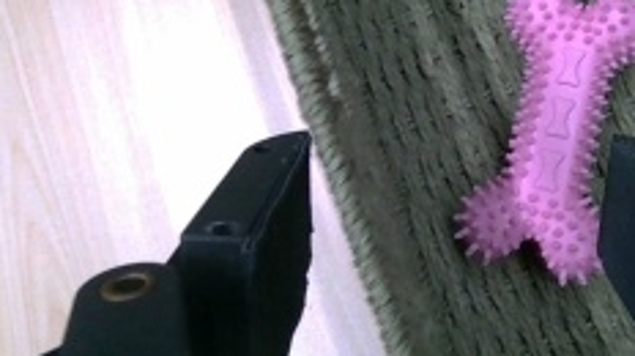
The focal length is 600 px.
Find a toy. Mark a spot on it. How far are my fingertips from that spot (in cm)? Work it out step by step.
Where the fingertips would meet: pixel (445, 165), depth ≈ 11.2 cm
Toy: pixel (559, 132), depth ≈ 22.2 cm
Ahead = object depth − fingertip depth = 22.2 − 11.2 = 11.0 cm
Right of the fingertips ≈ 5.1 cm
Down from the fingertips ≈ -0.6 cm
Straight-line distance = √(ahead² + right² + down²) = √(11.0² + 5.1² + (-0.6)²) = 12.1 cm
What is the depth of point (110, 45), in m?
0.30
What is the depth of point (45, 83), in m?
0.30
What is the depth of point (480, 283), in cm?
24.3
